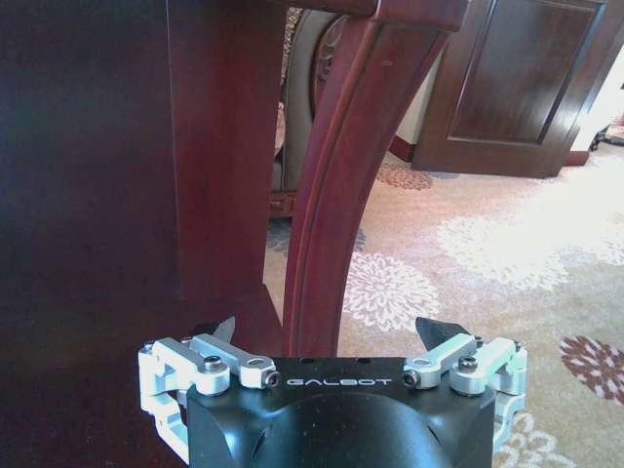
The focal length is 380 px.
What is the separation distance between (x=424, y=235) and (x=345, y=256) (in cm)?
95.8

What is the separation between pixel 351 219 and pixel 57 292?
2.040ft

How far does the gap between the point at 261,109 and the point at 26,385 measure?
1.982 feet

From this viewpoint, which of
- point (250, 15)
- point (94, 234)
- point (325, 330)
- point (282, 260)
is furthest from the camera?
point (282, 260)

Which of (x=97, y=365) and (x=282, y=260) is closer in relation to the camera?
(x=97, y=365)

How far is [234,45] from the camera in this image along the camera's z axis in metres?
0.60

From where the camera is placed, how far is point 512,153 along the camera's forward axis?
1904 millimetres

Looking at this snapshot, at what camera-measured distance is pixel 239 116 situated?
26.20 inches

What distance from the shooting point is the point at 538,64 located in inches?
67.43

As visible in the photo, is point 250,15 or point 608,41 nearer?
point 250,15

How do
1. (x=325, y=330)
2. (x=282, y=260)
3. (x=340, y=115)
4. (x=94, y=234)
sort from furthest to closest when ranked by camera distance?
(x=282, y=260) → (x=94, y=234) → (x=325, y=330) → (x=340, y=115)

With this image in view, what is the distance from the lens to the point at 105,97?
59.2 centimetres

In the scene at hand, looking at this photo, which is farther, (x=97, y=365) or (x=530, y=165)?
(x=530, y=165)

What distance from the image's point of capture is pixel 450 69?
164.9cm

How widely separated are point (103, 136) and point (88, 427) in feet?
1.50

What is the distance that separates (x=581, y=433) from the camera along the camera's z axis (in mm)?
763

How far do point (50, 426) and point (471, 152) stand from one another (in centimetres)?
188.4

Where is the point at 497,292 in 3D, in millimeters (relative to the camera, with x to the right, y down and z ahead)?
(554, 166, 1113)

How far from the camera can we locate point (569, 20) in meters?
1.63

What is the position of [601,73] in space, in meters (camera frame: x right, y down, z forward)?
(1.389, -0.775, 1.802)

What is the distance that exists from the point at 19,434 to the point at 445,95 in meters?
1.80

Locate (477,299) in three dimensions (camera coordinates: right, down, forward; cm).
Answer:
(47.6, 17.9, 107.3)

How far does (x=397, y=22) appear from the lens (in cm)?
25.6
